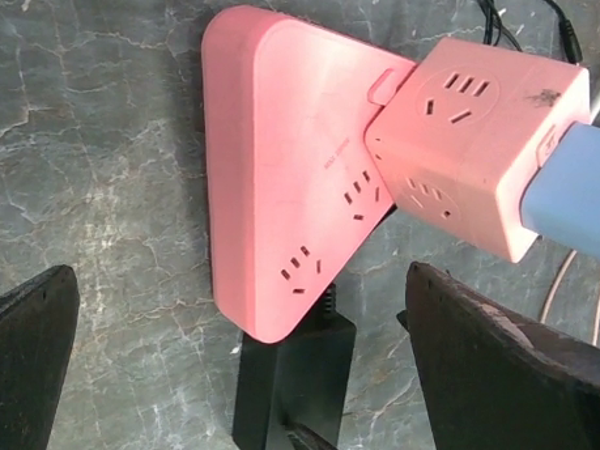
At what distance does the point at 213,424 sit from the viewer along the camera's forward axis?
277mm

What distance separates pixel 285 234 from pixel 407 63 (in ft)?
0.279

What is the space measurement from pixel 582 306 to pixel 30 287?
0.448 metres

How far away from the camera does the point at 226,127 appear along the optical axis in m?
0.200

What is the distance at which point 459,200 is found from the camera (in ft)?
0.719

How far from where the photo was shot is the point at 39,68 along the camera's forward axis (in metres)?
0.186

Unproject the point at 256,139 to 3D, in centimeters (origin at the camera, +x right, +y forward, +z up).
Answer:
(-1.5, 19.4, 3.0)

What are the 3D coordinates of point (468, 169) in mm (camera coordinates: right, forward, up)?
(58, 202, 19)

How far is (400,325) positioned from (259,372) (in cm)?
11.0

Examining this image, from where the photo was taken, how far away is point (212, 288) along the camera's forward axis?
25.4 cm

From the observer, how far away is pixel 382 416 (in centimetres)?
35.5

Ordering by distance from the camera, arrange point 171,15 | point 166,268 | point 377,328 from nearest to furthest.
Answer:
1. point 171,15
2. point 166,268
3. point 377,328

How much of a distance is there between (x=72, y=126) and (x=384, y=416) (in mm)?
258

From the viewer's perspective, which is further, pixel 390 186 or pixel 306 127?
pixel 390 186

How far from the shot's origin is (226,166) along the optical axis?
20.6 cm

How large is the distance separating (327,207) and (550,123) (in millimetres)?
86

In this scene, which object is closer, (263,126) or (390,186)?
(263,126)

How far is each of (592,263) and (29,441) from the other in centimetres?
44.5

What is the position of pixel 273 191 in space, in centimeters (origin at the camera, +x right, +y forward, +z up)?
(-1.0, 20.9, 1.2)

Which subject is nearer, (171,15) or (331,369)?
(171,15)

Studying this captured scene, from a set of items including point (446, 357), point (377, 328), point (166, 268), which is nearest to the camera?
point (446, 357)

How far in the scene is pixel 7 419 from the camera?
100 millimetres

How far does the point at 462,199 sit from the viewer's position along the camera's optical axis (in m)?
0.217
